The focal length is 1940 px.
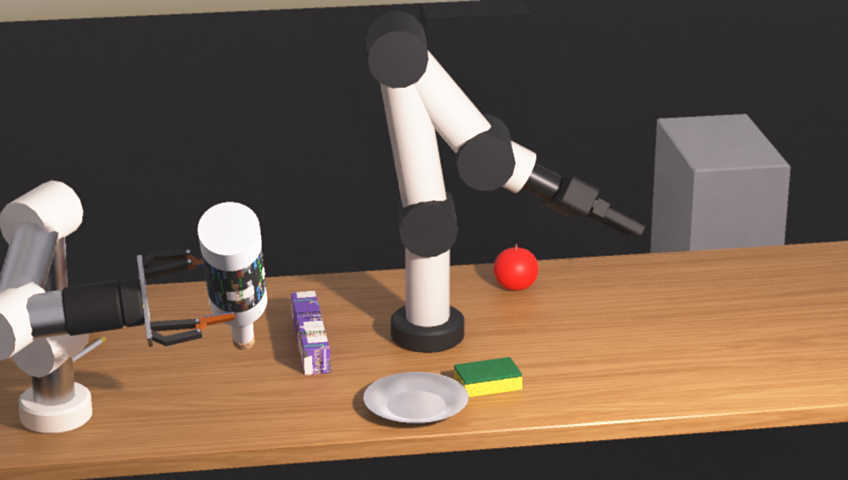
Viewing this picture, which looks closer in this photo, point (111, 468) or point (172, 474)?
point (111, 468)

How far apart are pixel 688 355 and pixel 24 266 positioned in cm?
101.5

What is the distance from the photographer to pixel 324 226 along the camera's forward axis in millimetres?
5587

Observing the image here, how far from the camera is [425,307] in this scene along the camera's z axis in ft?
9.613

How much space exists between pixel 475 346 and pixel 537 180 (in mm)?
279

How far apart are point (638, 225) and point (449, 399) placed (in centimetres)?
39.3

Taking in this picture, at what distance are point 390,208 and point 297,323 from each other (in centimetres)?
276.8

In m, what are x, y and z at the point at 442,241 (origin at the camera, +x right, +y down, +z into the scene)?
(0.027, 0.002, 2.871)

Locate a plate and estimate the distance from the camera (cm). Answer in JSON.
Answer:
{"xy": [416, 397], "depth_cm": 280.4}

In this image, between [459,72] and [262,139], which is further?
[262,139]

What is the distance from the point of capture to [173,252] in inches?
100.46

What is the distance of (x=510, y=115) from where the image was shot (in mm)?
4982

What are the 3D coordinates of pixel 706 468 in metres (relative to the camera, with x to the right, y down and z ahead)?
(0.635, 0.514, 4.352)

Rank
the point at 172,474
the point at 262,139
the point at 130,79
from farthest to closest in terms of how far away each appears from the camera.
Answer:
the point at 130,79
the point at 262,139
the point at 172,474

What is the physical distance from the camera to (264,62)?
691.2 cm

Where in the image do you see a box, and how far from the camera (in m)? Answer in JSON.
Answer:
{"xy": [310, 333], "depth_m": 2.907}

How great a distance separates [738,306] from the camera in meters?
3.082

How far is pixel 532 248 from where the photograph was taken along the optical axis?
17.859 ft

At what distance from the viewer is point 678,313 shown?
3.060 metres
